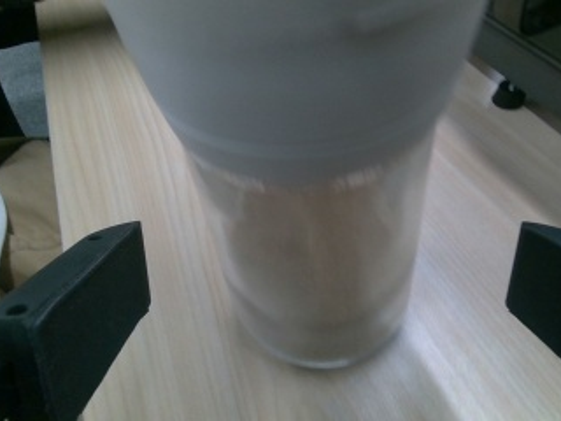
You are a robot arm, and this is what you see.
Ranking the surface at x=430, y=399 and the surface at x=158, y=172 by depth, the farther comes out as the surface at x=158, y=172.
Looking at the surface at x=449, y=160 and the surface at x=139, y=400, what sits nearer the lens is the surface at x=139, y=400.
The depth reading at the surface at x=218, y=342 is 13.6cm.
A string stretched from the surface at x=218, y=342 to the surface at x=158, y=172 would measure 8.9cm.
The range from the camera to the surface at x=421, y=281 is 14.1cm.
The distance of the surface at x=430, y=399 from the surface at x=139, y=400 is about 9.5cm.
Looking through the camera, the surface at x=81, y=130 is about 20.6cm away.
